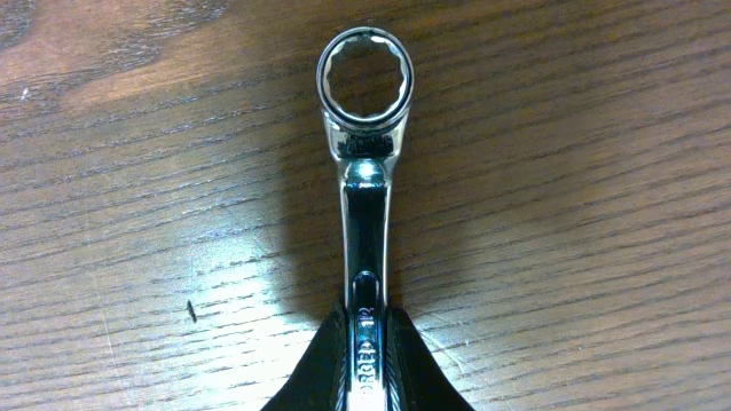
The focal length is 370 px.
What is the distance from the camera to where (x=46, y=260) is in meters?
0.10

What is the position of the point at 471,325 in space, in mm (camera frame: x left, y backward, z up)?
(-28, -98, -32)

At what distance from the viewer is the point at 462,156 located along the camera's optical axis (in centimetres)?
8.5

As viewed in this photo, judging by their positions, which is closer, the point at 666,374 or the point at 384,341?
the point at 384,341

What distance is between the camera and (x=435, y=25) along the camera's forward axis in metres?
0.08

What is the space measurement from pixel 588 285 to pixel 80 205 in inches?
5.05

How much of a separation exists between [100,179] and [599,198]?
4.69 inches

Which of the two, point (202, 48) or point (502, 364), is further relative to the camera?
point (502, 364)

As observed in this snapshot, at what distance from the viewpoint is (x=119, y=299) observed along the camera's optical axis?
98 mm

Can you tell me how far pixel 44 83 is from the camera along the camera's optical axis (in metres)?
0.08

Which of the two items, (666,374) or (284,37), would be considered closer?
(284,37)

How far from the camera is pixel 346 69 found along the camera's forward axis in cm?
7.9

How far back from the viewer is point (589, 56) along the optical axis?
0.08 metres

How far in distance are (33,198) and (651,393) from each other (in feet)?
0.56

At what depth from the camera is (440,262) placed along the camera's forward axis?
9.3cm

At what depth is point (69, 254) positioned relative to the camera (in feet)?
0.31

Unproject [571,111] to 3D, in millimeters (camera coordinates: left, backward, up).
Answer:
(-45, -82, 21)

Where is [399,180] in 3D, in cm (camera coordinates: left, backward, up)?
(-0.8, -8.7, 0.6)

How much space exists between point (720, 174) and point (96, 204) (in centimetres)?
14.7

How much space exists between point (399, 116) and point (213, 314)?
7.0 centimetres

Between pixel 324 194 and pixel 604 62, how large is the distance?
0.07 m
